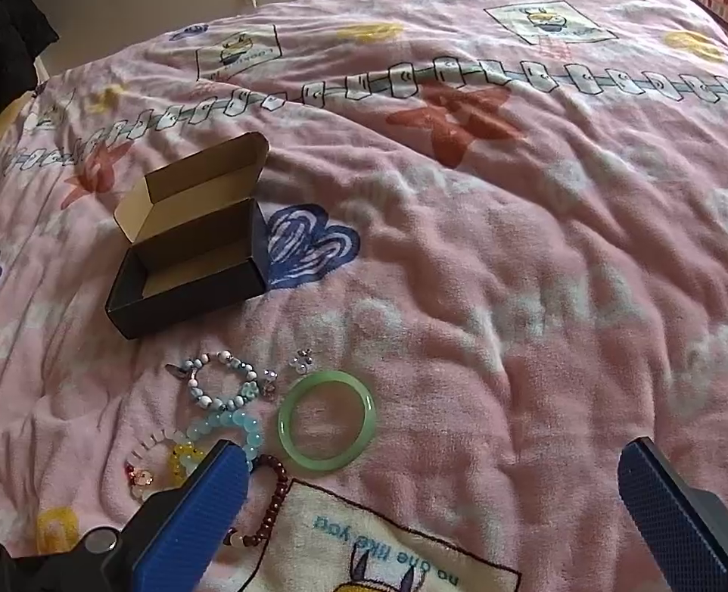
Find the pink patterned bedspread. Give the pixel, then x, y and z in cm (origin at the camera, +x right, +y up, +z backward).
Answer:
[576,267], at (17.3, 2.4, -35.4)

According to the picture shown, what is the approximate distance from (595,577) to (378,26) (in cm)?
76.0

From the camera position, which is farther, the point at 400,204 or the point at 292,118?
the point at 292,118

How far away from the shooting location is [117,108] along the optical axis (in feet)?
2.443

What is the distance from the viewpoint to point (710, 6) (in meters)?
1.095

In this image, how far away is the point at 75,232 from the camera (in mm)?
537

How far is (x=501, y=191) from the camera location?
0.430m

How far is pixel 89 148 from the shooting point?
68.4cm

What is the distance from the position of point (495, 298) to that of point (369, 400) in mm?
125

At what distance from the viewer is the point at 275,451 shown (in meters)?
0.321

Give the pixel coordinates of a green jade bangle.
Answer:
[328, 430]

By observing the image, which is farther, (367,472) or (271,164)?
(271,164)

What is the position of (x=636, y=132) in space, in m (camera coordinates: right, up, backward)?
(0.300, 0.190, -0.436)

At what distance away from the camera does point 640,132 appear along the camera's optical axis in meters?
0.437

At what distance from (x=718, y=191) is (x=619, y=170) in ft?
0.374

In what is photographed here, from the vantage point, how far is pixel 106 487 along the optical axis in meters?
0.314

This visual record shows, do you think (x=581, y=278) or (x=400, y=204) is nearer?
(x=581, y=278)

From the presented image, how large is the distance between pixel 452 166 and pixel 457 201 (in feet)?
0.225

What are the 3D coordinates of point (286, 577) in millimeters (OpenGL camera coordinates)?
(-55, -177, -256)
